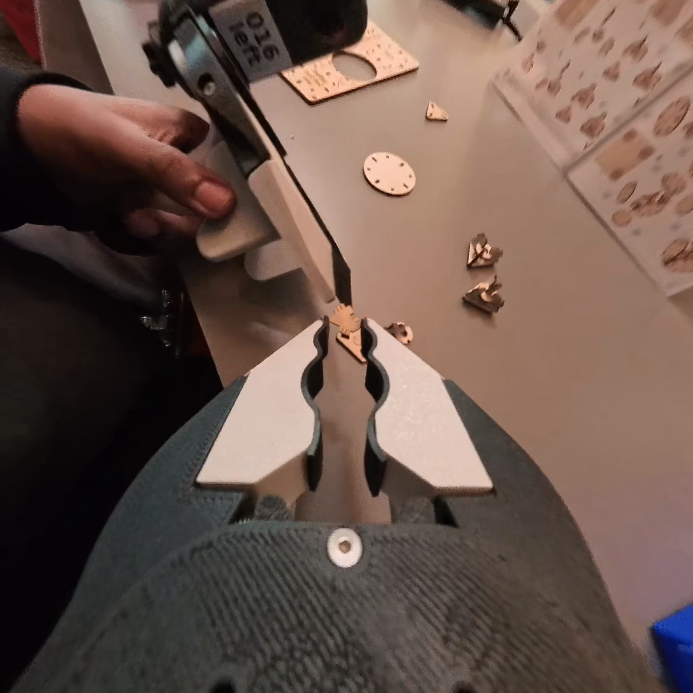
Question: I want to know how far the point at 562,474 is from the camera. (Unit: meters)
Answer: Close to 0.213 m.

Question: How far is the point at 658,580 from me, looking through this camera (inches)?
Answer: 7.9 in from the camera.

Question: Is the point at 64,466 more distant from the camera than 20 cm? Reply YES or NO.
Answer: NO.

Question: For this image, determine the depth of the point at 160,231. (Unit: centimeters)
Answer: Around 17.7 cm.

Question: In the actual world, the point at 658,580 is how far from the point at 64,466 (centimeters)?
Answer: roughly 36.3 cm

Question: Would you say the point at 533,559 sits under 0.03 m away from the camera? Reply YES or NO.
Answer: NO.

